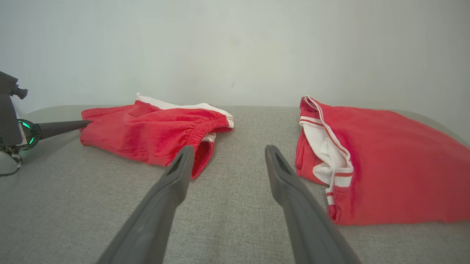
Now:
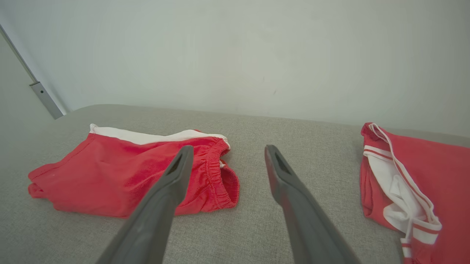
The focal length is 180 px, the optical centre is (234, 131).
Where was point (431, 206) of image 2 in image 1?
[348, 155]
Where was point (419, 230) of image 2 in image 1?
[339, 177]
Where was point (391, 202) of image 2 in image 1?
[321, 161]
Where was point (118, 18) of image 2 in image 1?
[71, 16]
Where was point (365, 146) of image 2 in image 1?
[301, 117]
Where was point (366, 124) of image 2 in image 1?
[302, 98]
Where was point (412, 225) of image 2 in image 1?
[334, 174]
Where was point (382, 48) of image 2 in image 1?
[323, 37]
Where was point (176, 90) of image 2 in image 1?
[137, 87]
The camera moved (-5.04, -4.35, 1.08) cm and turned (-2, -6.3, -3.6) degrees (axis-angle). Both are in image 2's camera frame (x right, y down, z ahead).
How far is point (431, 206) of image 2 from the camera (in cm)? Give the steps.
Match in image 1: (348, 155)
Lens distortion: too large to triangulate
Depth by eye ~ 15.6 cm
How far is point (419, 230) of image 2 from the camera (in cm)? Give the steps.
Match in image 1: (339, 177)
Lens distortion: too large to triangulate
Depth by eye ~ 15.1 cm
